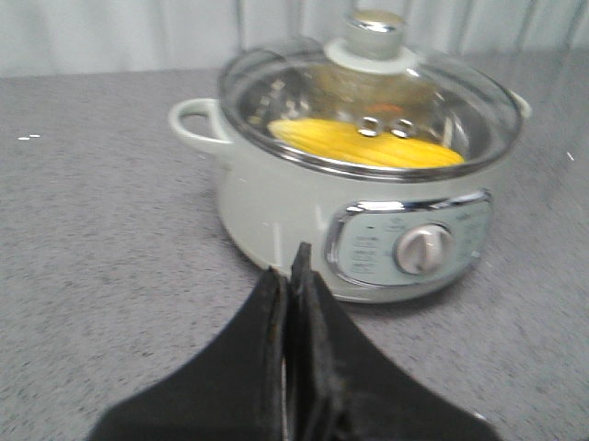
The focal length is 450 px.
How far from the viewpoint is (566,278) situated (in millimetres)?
400

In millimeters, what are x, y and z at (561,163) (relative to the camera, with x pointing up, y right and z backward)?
(45, 324, -553)

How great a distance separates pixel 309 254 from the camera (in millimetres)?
139

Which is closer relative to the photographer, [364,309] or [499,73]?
[364,309]

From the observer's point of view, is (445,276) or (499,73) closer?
(445,276)

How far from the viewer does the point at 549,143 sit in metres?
0.588

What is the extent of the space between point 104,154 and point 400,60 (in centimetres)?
34.3

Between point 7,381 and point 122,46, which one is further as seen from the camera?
point 122,46

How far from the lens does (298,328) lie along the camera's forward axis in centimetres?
10.7

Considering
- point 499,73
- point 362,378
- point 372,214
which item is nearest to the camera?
point 362,378

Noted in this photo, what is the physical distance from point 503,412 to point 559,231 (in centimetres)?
22.2

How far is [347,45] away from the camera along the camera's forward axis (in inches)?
13.21

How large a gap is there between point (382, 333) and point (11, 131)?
0.476 meters

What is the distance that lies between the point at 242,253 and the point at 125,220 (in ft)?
0.388

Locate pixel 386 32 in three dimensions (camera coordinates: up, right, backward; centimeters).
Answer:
(11.8, 6.4, -31.8)

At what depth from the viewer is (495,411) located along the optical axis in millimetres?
299

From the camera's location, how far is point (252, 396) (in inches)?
2.42

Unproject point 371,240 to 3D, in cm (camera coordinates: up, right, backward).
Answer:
(-2.6, 5.0, -29.4)

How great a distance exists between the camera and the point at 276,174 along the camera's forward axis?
29.6 cm

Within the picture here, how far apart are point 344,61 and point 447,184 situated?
11.6 cm

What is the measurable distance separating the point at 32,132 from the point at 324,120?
356 mm

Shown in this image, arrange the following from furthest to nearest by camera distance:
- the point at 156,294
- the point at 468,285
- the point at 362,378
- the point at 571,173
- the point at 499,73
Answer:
the point at 499,73 > the point at 571,173 > the point at 468,285 > the point at 156,294 > the point at 362,378

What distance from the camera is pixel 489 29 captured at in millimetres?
843
